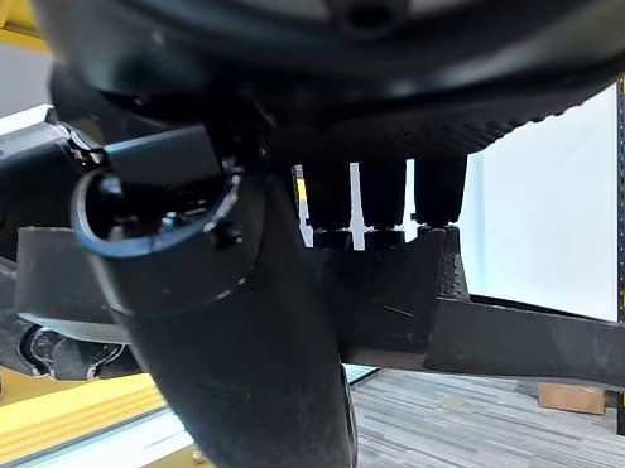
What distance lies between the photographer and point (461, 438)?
1.42 m

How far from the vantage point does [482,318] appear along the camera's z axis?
8.7 centimetres

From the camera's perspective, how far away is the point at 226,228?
2.29 inches

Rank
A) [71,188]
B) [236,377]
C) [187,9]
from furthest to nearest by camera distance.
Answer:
[71,188], [236,377], [187,9]

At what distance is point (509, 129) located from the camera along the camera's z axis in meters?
0.06

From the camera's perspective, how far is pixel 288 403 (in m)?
0.07

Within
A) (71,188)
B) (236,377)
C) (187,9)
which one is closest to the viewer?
(187,9)

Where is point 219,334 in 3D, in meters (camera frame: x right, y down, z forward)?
(-0.015, 0.017, 0.063)

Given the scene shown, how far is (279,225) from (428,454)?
1579 millimetres

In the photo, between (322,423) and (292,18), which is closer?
(292,18)

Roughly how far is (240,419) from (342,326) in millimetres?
29

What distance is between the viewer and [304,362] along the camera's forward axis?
0.07m

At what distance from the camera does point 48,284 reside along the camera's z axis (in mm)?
120

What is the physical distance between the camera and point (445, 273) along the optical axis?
3.56 inches

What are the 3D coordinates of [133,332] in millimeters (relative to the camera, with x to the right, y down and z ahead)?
(-29, 16, 63)

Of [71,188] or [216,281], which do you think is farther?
[71,188]

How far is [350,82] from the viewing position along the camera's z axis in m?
0.05

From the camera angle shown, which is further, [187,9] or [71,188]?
[71,188]

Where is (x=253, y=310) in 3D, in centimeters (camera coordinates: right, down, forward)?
(-1.0, 1.3, 6.4)

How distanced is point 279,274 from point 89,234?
1.13 inches

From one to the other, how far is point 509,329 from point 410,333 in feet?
0.08

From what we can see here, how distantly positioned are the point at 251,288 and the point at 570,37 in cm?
5.6
